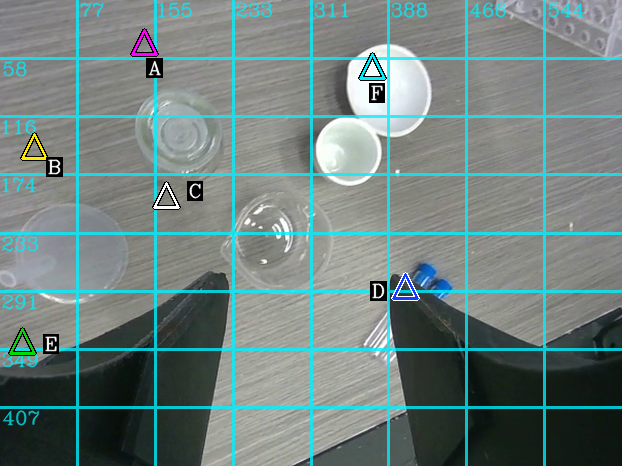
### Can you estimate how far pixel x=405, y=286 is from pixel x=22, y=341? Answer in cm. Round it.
25 cm.

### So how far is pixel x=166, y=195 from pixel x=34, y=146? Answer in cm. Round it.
8 cm.

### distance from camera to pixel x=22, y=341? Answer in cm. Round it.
25 cm.

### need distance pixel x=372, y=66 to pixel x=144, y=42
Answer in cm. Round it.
15 cm.

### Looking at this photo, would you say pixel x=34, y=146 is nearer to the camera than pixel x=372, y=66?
Yes.

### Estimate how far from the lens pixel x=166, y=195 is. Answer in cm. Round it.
27 cm.

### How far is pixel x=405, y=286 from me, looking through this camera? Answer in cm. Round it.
13 cm.

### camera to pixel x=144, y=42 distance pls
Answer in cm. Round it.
26 cm.

